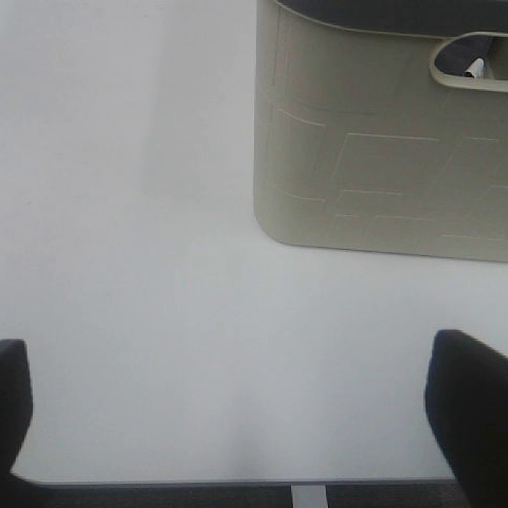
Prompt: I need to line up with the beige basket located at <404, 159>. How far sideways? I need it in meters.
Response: The lateral offset of the beige basket located at <404, 159> from the gripper fingertips is 0.098 m right.

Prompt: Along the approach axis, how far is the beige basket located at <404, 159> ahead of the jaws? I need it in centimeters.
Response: The remaining forward travel before the fingers are even with the beige basket located at <404, 159> is 17.3 cm.

